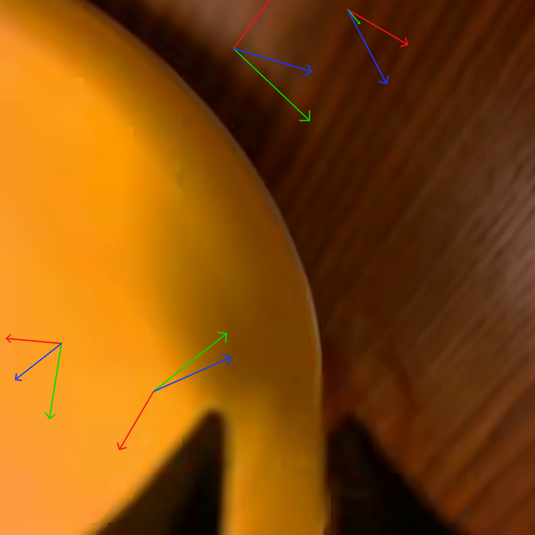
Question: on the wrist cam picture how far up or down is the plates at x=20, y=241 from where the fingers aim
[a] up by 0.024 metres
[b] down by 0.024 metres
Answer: a

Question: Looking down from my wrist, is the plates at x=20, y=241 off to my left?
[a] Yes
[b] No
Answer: a

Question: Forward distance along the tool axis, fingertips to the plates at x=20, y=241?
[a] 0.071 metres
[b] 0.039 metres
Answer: b

